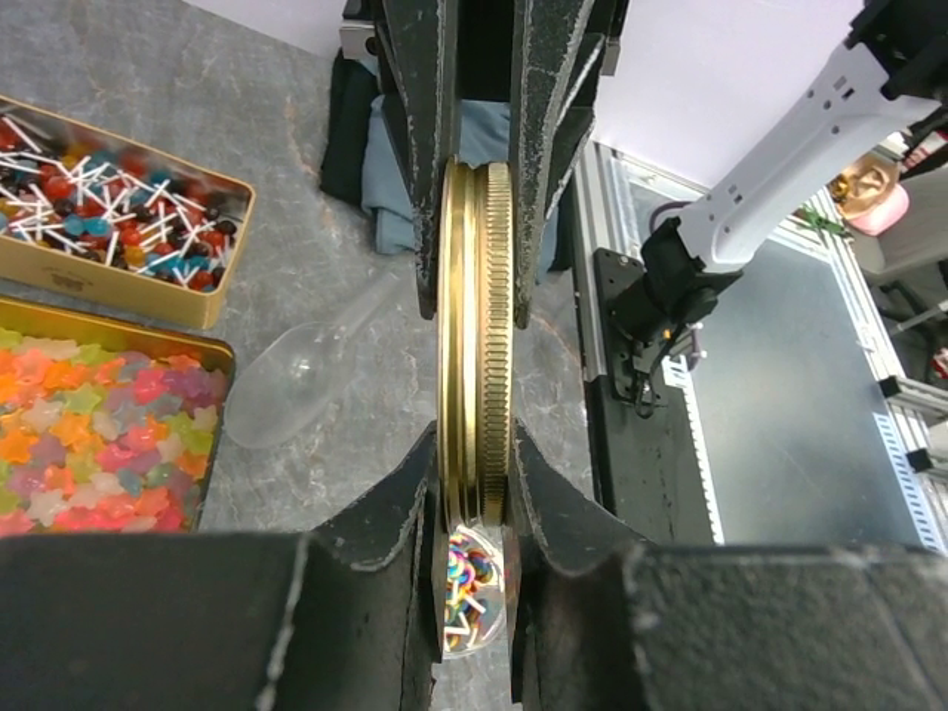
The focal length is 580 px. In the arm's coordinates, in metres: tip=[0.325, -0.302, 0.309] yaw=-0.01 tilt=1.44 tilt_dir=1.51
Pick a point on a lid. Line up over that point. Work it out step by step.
Lid: pixel (476, 326)
Going straight down, the gripper lands at: (305, 604)
Error right in the image ≈ -0.019 m (measured in the arm's xy plane; from this camera angle, the point appears right of the landing spot)
Error up in the image ≈ -0.003 m
Image right, in the arm's axes = (cos(yaw), sin(yaw)) = (cos(-0.01), sin(-0.01)) = (1.000, -0.010)
Image up, in the arm's axes = (-sin(yaw), cos(yaw)) = (0.010, 1.000)
Move = error right × image right + error up × image up = -0.019 × (1.000, -0.010) + (-0.003) × (0.010, 1.000) = (-0.019, -0.003) m
New position = tip + move = (0.325, -0.302) + (-0.019, -0.003) = (0.306, -0.305) m
Distance to move = √((-0.019)² + (-0.003)²) = 0.019 m
Lined up to begin with (within 0.02 m)? 0.019 < 0.02, so yes
